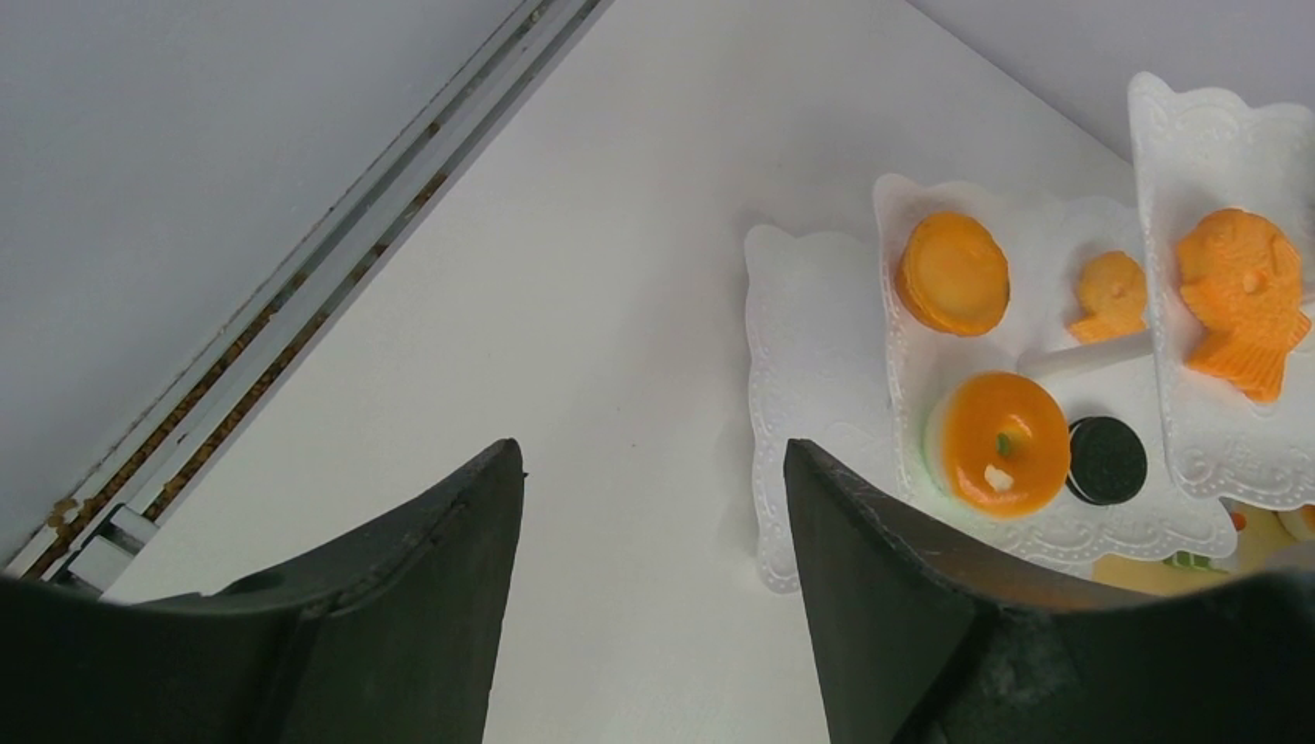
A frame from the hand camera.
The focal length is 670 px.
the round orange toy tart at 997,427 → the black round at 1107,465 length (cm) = 8.5
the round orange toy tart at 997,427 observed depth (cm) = 30.3
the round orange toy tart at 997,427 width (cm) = 6.7
